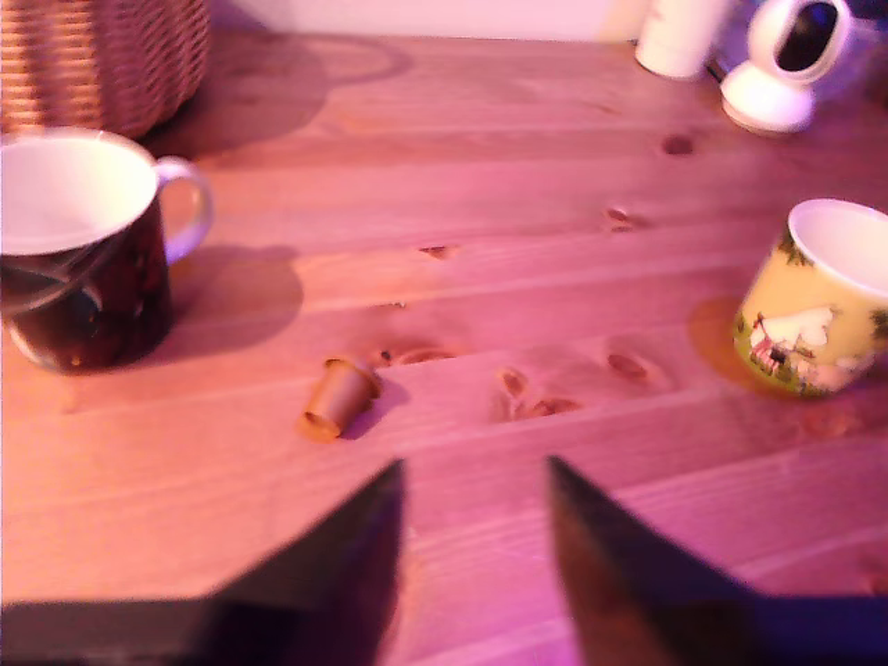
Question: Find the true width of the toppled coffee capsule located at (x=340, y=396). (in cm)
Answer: approximately 2.4 centimetres

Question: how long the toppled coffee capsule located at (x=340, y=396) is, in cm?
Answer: approximately 4.0 centimetres

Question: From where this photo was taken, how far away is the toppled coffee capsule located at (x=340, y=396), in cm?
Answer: approximately 28.1 centimetres

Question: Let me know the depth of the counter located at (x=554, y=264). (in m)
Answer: approximately 0.392 metres

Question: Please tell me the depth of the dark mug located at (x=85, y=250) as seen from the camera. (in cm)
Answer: approximately 23.9 centimetres

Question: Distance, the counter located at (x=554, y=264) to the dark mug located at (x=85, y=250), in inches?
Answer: approximately 10.0 inches

